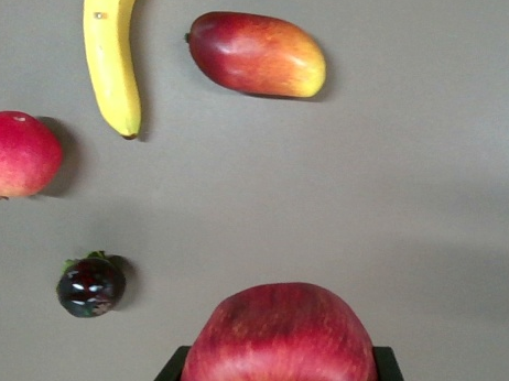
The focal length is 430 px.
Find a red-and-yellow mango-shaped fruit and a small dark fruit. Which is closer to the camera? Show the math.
Red-and-yellow mango-shaped fruit: at (258, 54), depth ≈ 34.6 cm
Small dark fruit: at (91, 284), depth ≈ 40.7 cm
Compare the depths: 34.6 < 40.7
Closer: red-and-yellow mango-shaped fruit
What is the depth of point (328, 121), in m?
0.404
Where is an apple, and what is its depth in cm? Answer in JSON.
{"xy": [279, 372], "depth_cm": 12.2}
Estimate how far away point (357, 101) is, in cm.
39.8
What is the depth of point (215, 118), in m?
0.412
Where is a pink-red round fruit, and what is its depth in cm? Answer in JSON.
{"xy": [10, 153], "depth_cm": 37.0}
